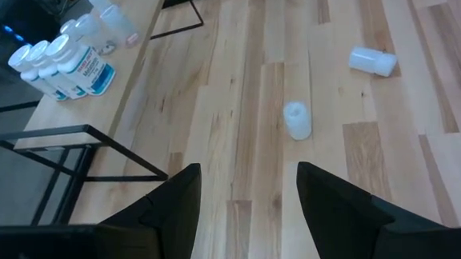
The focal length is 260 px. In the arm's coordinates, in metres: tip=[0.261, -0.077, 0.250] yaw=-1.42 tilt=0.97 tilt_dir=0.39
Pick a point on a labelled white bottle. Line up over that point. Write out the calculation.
Labelled white bottle: at (42, 62)
Going straight down, the gripper lands at: (305, 257)
Error right in the picture: about -0.294 m
Error up in the picture: about 0.228 m
Picture right, in the arm's axes = (cos(yaw), sin(yaw)) = (cos(-1.42), sin(-1.42)) = (0.150, -0.989)
Picture up, in the arm's axes = (-sin(yaw), cos(yaw)) = (0.989, 0.150)
Move = error right * picture right + error up * picture up = -0.294 * (0.150, -0.989) + 0.228 * (0.989, 0.150) = (0.181, 0.325) m
Goal = tip + move = (0.261, -0.077) + (0.181, 0.325) = (0.442, 0.248) m
Distance to move = sqrt(0.181^2 + 0.325^2) = 0.372 m
Lined up before the move (within 0.02 m)? 0.372 >= 0.02, so no
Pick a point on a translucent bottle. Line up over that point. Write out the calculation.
Translucent bottle: at (88, 25)
Going straight down, the gripper lands at: (305, 257)
Error right in the picture: about -0.262 m
Error up in the picture: about 0.317 m
Picture right, in the arm's axes = (cos(yaw), sin(yaw)) = (cos(-1.42), sin(-1.42)) = (0.150, -0.989)
Picture up, in the arm's axes = (-sin(yaw), cos(yaw)) = (0.989, 0.150)
Move = error right * picture right + error up * picture up = -0.262 * (0.150, -0.989) + 0.317 * (0.989, 0.150) = (0.274, 0.307) m
Goal = tip + move = (0.261, -0.077) + (0.274, 0.307) = (0.535, 0.230) m
Distance to move = sqrt(0.274^2 + 0.307^2) = 0.411 m
Lined up before the move (within 0.02 m)? 0.411 >= 0.02, so no
